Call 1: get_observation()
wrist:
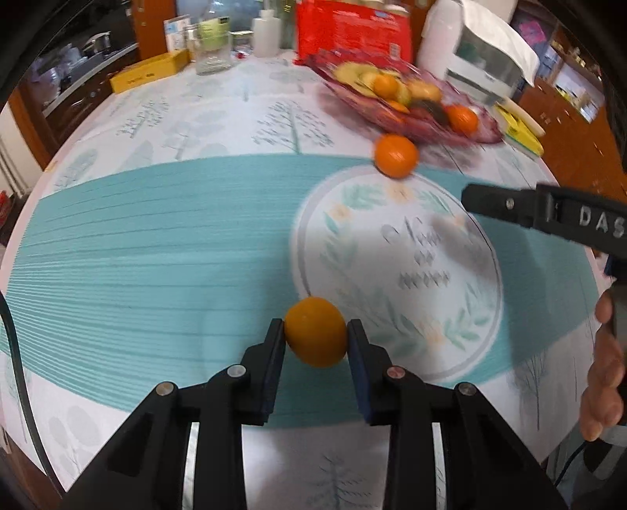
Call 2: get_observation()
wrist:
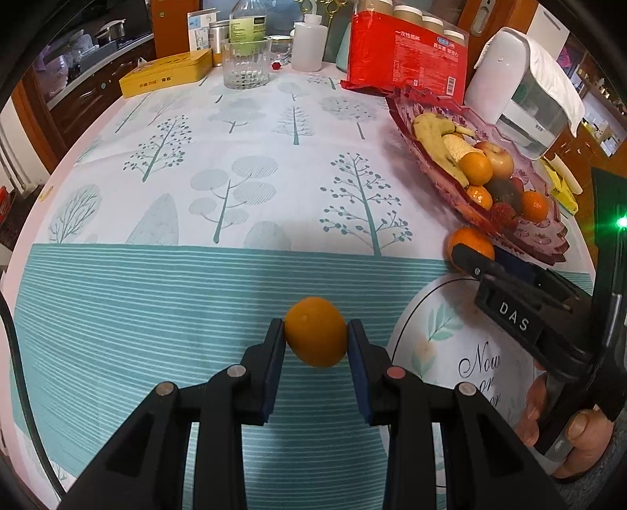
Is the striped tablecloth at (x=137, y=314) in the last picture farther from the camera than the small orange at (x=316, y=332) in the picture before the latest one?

yes

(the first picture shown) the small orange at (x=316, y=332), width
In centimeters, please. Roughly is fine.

3

